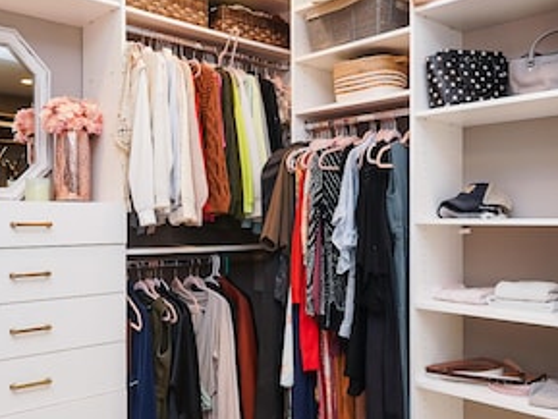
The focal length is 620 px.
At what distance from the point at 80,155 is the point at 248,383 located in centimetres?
123

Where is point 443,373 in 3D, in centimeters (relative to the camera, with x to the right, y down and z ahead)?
(59, 60, 233)

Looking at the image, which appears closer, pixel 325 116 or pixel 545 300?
pixel 545 300

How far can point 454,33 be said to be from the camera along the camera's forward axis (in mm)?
2585

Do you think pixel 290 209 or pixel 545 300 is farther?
pixel 290 209

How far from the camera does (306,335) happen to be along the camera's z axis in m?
2.49

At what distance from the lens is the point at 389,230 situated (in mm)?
2327

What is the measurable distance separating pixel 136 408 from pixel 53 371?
0.41 metres

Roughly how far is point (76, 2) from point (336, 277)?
145cm

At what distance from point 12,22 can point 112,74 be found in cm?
46

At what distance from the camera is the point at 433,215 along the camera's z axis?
7.93 ft

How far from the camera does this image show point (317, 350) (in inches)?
98.1

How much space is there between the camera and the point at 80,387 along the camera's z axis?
2.20 m

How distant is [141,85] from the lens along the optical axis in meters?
2.42

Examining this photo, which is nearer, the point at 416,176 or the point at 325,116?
the point at 416,176

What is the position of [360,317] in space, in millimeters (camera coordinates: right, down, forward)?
(294, 410, 2376)

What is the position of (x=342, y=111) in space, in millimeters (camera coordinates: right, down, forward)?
(262, -423, 2808)

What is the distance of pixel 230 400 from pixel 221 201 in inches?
33.6

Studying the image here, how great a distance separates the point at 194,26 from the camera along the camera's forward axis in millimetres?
2754

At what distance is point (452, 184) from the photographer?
2.54 meters

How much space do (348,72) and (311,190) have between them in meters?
0.54
